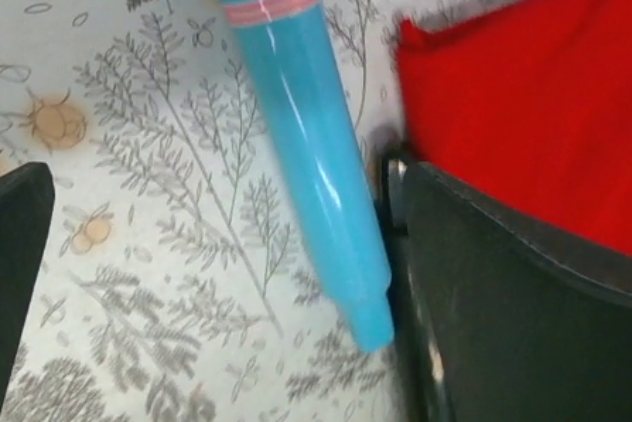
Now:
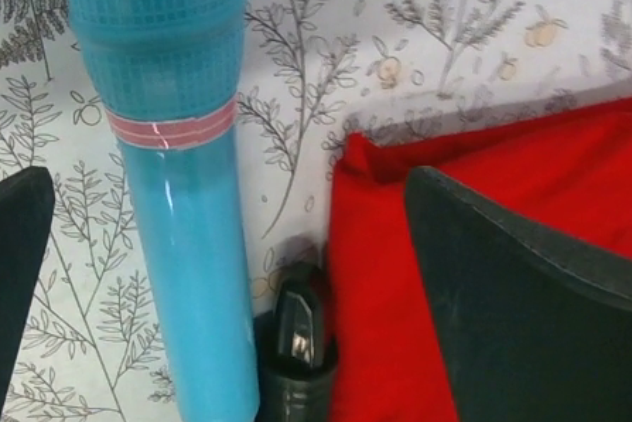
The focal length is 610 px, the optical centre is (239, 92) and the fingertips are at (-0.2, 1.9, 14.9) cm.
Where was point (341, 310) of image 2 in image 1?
[434, 167]
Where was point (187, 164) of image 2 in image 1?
[292, 29]
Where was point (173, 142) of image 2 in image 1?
[277, 13]
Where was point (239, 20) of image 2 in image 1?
out of view
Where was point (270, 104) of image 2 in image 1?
[334, 9]
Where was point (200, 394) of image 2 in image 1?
[337, 260]
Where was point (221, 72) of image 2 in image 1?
out of view
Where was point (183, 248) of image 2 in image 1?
[302, 107]
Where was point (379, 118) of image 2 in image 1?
[418, 10]
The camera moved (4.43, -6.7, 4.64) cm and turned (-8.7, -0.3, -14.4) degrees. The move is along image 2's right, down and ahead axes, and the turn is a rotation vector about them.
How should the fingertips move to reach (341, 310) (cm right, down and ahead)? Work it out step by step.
Same point in image 1: (434, 167)
Lens distortion: small
With the camera's turn undone = (434, 167) rotated by (8.7, 0.3, 14.4) degrees = (422, 121)
Shift in y = 121 - 310 = -189 px
Pixels from centre = 121 - 92 = 29 px
Depth = (focal length * move down - pixels from centre * move ahead) / shift = (610 * (-6.7) - 29 * 4.64) / (-189) = (-4087 - 134.56) / (-189) = -4221.56 / (-189) = 22.3 cm
Right of the camera = (x - centre x) * depth / focal length = (341 - 239) * 22.3 / 610 = 3.7 cm
Down from the camera = (y - centre y) * depth / focal length = (310 - 92) * 22.3 / 610 = 8.0 cm
From the fingertips = (right, down, depth) - fingertips = (3.7, 8.0, 22.3) - (-0.2, 1.9, 14.9) = (3.9, 6.1, 7.4) cm
Would the fingertips close on that exact spot? no
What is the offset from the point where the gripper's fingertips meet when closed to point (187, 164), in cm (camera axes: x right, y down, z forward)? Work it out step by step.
Same point in image 1: (292, 29)
Lens distortion: small
With the camera's turn undone = (292, 29) rotated by (8.7, 0.3, 14.4) degrees = (323, -50)
Shift in y = -50 - 164 = -214 px
Pixels from centre = -50 - 92 = -142 px
Depth = (focal length * move down - pixels from centre * move ahead) / shift = (610 * (-6.7) - (-142) * 4.64) / (-214) = (-4087 - (-658.88)) / (-214) = -3428.12 / (-214) = 16.0 cm
Right of the camera = (x - centre x) * depth / focal length = (187 - 239) * 16.0 / 610 = -1.4 cm
Down from the camera = (y - centre y) * depth / focal length = (164 - 92) * 16.0 / 610 = 1.9 cm
From the fingertips = (right, down, depth) - fingertips = (-1.4, 1.9, 16.0) - (-0.2, 1.9, 14.9) = (-1.2, 0.0, 1.1) cm
Would the fingertips close on that exact spot? maybe
